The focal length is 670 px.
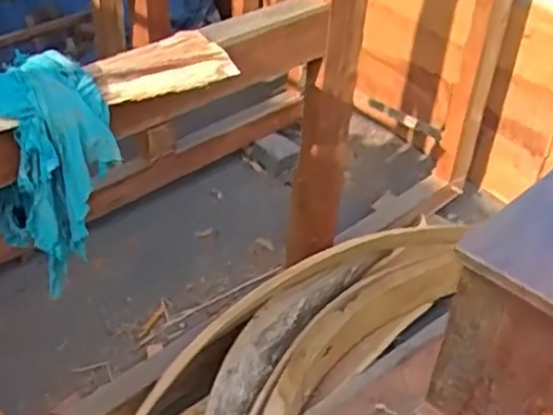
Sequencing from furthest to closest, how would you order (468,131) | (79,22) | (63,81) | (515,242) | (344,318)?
(79,22) → (468,131) → (344,318) → (63,81) → (515,242)

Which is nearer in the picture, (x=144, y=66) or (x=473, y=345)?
(x=473, y=345)

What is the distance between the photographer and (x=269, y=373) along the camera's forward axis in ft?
5.16

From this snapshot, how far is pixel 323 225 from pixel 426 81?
1.11 meters

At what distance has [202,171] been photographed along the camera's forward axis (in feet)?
8.29

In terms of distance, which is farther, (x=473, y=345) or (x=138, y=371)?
(x=138, y=371)

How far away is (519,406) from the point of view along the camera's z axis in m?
0.48

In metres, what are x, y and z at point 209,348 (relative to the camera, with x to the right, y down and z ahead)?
(-0.161, 0.340, 1.618)

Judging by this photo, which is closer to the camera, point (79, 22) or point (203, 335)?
point (203, 335)

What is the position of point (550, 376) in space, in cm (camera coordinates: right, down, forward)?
(17.9, 11.0, 44.5)

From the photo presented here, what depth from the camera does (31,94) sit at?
902 mm

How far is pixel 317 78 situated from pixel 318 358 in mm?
650

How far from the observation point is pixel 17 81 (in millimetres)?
943

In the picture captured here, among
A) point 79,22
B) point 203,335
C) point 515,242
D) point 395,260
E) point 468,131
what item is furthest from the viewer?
point 79,22

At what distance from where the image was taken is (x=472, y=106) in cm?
210.8

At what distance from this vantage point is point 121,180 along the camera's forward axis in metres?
2.30

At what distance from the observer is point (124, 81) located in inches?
39.87

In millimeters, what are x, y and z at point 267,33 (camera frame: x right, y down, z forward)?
(-17, -318, 1230)

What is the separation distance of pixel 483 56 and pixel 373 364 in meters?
0.96

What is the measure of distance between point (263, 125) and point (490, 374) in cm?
220.5

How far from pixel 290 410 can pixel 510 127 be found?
1.34 metres

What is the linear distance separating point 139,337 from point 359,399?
0.67 metres

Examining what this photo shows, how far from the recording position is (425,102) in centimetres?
267.1
